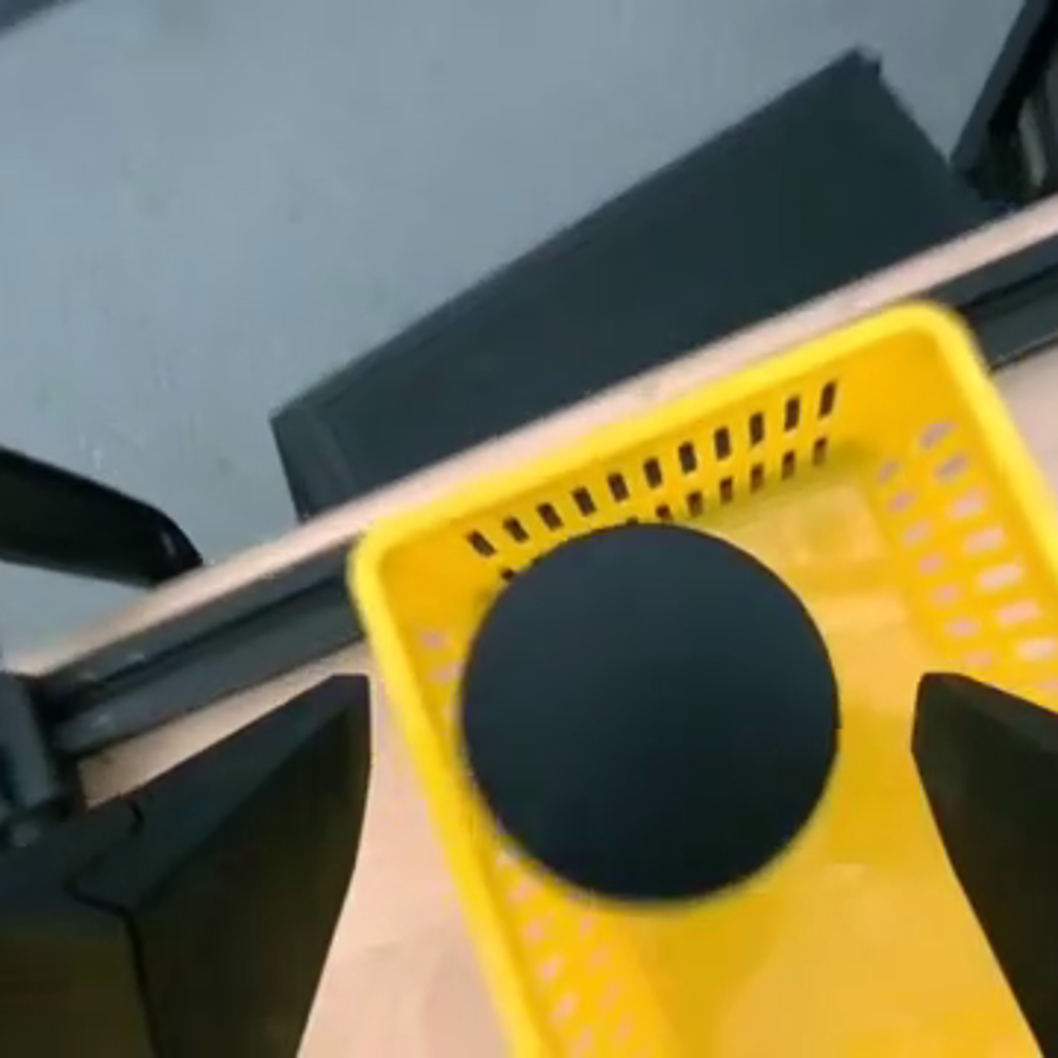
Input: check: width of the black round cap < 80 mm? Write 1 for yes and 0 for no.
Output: 1
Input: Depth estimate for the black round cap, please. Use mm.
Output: 119 mm
